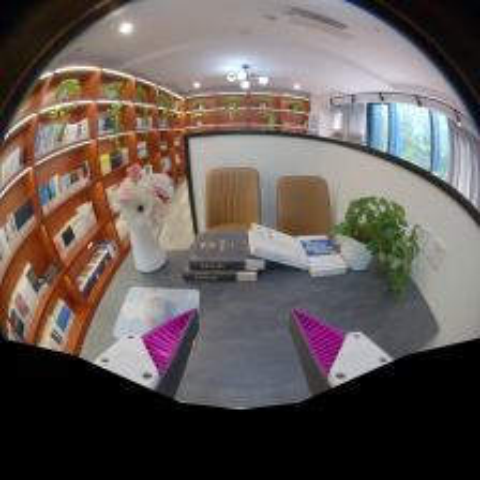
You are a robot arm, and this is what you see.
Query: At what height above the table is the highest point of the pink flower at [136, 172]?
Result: 0.366 m
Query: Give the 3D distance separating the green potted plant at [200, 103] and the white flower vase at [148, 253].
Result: 4.564 m
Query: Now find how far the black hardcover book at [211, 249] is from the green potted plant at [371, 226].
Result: 0.515 m
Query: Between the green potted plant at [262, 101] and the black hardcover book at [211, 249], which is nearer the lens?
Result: The black hardcover book
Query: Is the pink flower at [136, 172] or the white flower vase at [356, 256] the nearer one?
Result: The pink flower
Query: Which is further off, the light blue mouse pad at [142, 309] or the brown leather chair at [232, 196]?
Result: The brown leather chair
